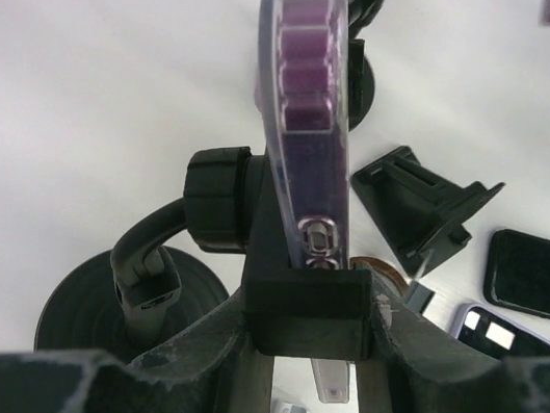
how much farther is the spot at (489, 95) compared to the phone stand at (304, 311)
Reply in plain English.
Just about 36.3 centimeters.
i need the depth for the spot at (308, 57)
Reply in plain English.
Around 6.6 centimeters.
Are the camera and the spot at (210, 111) more than 95 centimeters apart? Return a boolean.
False
How far from the camera would you say the spot at (50, 229) is? Reply in plain English.
It's roughly 37.8 centimeters from the lens.
